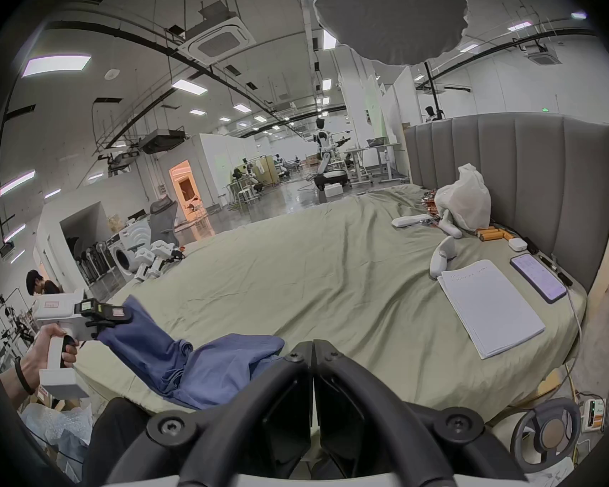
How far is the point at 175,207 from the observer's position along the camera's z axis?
2.095 metres

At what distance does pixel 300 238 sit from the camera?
80.8cm

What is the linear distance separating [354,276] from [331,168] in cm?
441.6

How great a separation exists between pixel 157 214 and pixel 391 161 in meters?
4.504

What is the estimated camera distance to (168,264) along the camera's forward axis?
3.514 ft

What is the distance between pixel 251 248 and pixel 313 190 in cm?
393.5

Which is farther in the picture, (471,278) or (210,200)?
(210,200)

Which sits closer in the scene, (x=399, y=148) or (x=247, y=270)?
(x=247, y=270)

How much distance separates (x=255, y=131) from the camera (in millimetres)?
6679

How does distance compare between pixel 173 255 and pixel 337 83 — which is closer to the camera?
pixel 173 255

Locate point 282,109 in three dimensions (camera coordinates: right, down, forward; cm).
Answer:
(-88.4, -495.1, 647.4)

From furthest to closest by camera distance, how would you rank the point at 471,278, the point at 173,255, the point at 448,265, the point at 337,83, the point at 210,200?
the point at 210,200
the point at 337,83
the point at 173,255
the point at 448,265
the point at 471,278

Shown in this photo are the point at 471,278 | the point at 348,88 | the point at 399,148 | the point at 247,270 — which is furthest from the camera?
the point at 348,88

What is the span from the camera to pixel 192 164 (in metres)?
6.274

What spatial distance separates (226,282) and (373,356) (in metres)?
0.524

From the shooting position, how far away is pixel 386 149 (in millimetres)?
3456

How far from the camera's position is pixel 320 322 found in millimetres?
374

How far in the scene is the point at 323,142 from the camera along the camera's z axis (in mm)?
3885

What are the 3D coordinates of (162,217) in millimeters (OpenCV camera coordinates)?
(-1733, -335, 2095)

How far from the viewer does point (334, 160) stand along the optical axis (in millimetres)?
4496

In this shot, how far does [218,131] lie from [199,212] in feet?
10.287

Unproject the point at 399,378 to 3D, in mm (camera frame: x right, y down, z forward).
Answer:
(131, 189, 221)

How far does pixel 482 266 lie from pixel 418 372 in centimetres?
28.7
